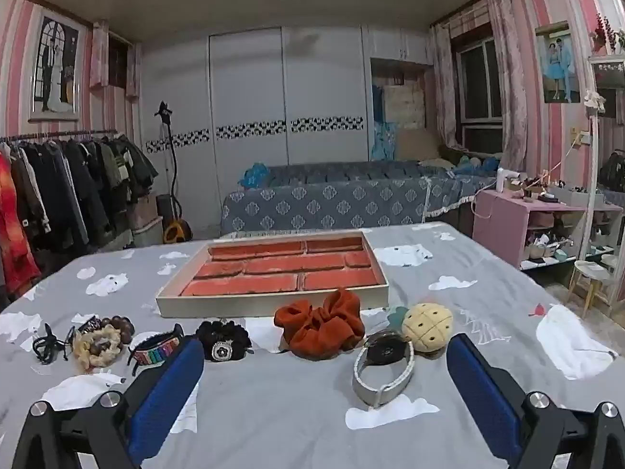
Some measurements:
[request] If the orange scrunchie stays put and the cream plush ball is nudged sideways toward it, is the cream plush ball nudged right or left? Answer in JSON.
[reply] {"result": "left"}
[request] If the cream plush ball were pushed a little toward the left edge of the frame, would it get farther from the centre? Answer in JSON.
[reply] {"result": "no"}
